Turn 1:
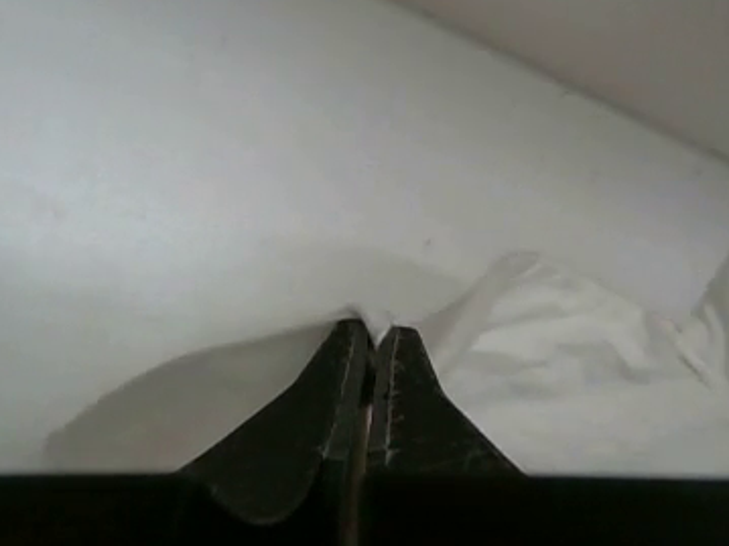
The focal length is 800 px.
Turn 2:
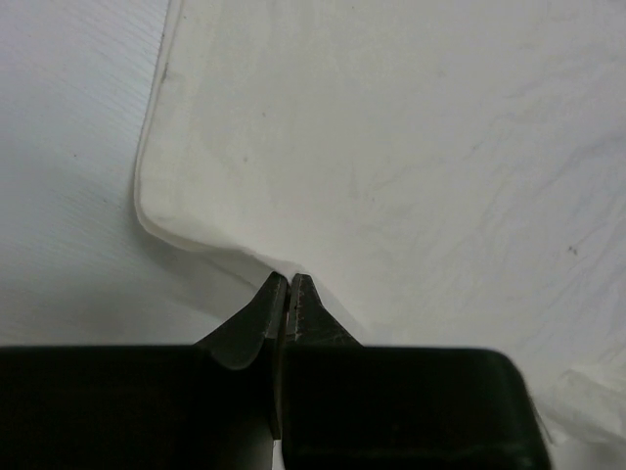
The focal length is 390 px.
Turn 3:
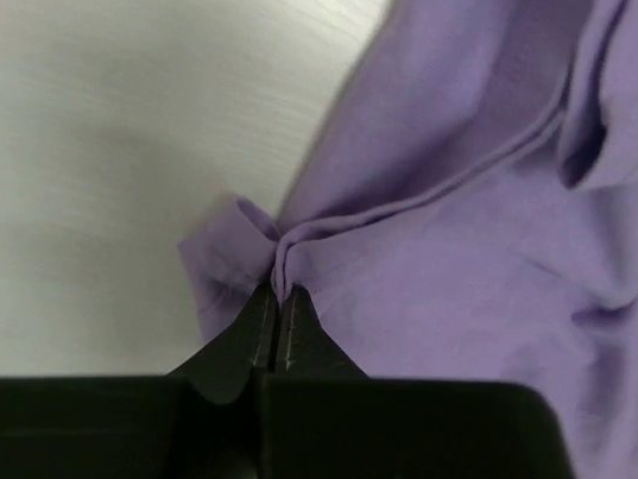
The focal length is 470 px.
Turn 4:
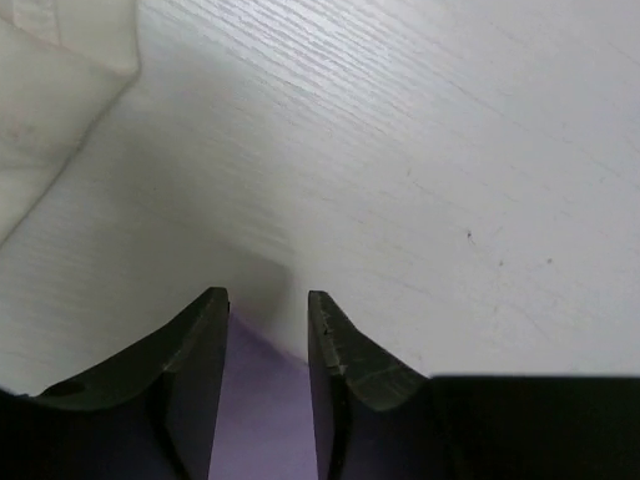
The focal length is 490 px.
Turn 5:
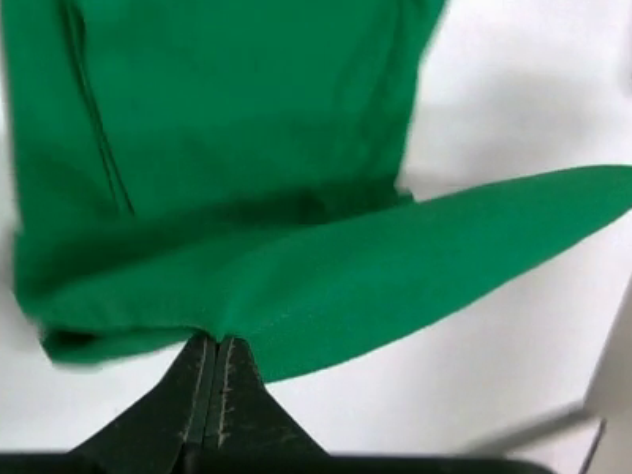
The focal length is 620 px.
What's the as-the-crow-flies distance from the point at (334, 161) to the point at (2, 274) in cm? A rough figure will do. Looks like 19 centimetres.
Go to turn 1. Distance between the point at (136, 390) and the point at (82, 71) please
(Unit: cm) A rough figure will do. Roughly 19 centimetres.
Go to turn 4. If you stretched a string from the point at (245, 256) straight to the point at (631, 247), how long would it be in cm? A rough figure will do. Straight line: 15 centimetres.
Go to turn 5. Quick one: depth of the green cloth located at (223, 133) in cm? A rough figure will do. 31 centimetres or so.
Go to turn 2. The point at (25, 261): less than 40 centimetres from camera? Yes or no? yes
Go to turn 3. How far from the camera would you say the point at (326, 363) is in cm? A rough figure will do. I'd say 8 centimetres.
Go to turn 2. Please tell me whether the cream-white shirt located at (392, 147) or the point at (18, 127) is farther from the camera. The more distant is the cream-white shirt located at (392, 147).
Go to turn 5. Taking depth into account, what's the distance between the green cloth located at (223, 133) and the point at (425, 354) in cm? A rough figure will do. It's about 27 centimetres.
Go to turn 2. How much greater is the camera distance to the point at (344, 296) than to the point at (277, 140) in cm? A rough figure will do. 4 centimetres behind.
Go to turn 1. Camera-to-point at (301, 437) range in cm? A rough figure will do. 9 centimetres or so.
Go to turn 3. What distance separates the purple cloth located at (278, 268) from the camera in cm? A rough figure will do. Roughly 14 centimetres.
